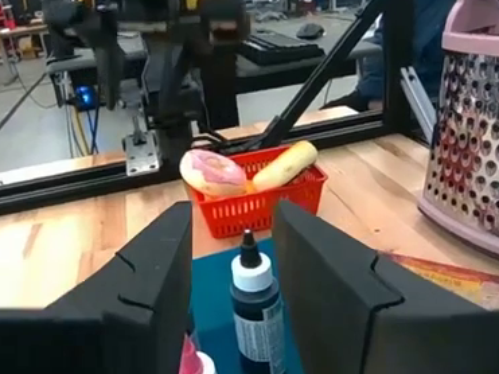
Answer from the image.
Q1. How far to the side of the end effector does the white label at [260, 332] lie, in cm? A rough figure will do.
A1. 3 cm to the right

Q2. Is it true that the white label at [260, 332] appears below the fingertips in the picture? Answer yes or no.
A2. Yes

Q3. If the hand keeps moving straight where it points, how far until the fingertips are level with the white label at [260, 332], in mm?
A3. About 140 mm

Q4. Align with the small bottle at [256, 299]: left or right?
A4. Right

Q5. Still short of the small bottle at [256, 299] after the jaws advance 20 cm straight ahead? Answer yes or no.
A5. No

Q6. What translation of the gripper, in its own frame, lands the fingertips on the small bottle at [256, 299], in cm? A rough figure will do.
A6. 3 cm to the right / 14 cm down / 14 cm forward

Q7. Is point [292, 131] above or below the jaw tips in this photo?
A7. Above

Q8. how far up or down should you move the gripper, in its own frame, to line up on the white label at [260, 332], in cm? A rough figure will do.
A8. 17 cm down

